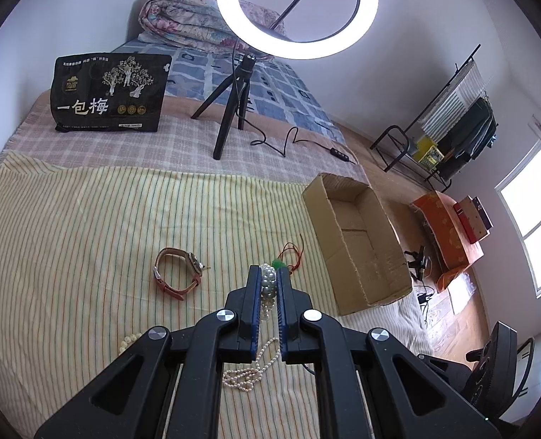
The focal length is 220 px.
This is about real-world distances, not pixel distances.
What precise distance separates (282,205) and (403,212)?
1.47m

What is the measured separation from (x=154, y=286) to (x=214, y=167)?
22.4 cm

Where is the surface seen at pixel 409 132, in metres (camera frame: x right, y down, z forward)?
(1.409, -0.872, 1.763)

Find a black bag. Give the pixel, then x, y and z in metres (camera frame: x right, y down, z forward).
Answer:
(110, 94), at (-0.273, -0.213, 0.253)

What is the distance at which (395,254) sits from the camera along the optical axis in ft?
1.30

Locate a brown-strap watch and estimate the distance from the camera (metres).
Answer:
[179,274], 0.244 metres

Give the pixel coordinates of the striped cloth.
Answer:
[89, 224]

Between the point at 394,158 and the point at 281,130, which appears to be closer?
the point at 281,130

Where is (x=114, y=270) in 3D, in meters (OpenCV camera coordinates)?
(-0.182, 0.060, 0.204)

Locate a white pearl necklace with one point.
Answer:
(268,284)

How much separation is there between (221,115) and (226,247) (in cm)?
33.7

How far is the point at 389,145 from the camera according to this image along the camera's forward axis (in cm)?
205.2

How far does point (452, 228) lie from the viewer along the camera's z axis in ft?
3.97

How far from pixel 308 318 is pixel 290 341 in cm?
1.2

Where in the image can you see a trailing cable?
(339, 154)

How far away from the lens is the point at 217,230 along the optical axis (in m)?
0.30

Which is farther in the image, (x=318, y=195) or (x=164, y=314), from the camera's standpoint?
(x=318, y=195)

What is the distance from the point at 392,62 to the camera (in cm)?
127.8

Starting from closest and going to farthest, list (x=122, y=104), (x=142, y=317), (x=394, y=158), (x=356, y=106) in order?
(x=142, y=317)
(x=122, y=104)
(x=356, y=106)
(x=394, y=158)

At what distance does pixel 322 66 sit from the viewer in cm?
134.7

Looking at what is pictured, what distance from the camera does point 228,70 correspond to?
0.72 m

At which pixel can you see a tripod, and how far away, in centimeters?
[231,99], 34.3 centimeters

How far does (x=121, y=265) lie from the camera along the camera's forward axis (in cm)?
21.1
